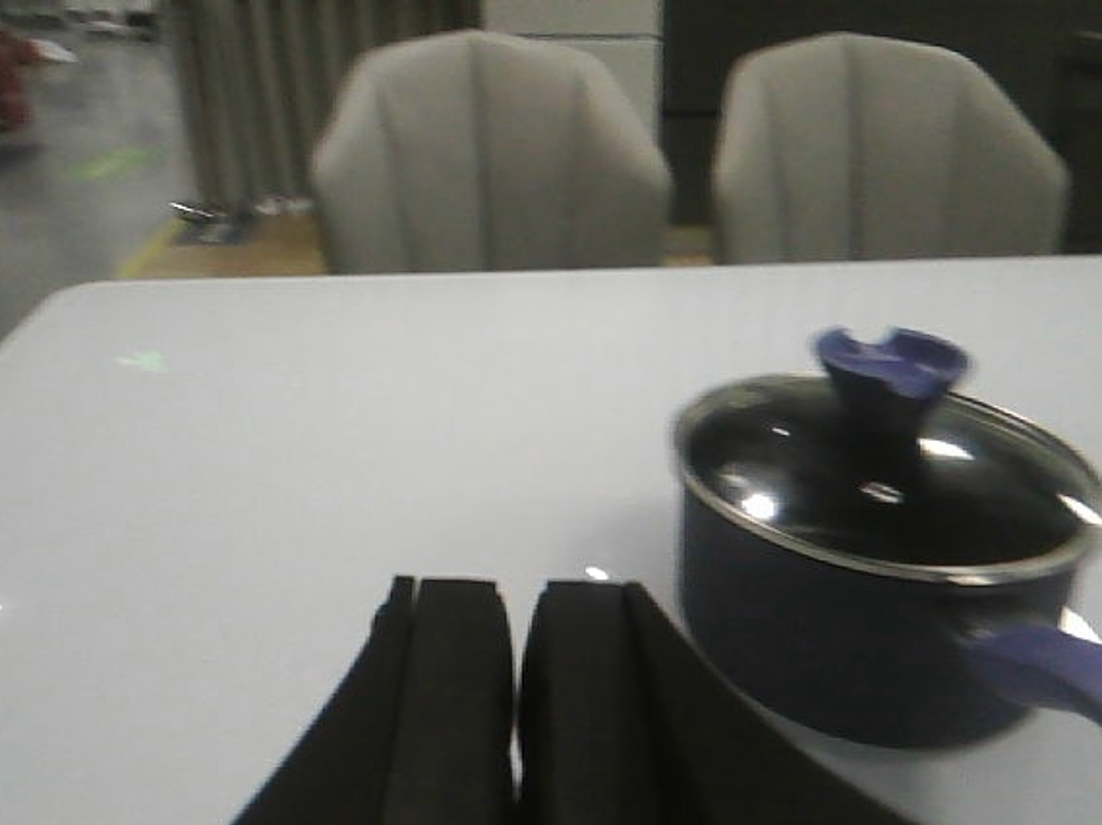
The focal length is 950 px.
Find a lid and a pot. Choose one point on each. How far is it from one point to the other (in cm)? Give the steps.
Lid: pixel (861, 468), depth ≈ 37.3 cm
Pot: pixel (911, 578), depth ≈ 32.6 cm
Gap in the image plane ≈ 3.5 cm
Depth gap = 37.3 - 32.6 = 4.7 cm
Total distance = √(gap in the image plane² + depth gap²) = √(3.5² + 4.7²) = 5.9 cm
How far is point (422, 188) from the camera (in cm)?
128.7
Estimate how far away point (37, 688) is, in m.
0.407
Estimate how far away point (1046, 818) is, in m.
0.341
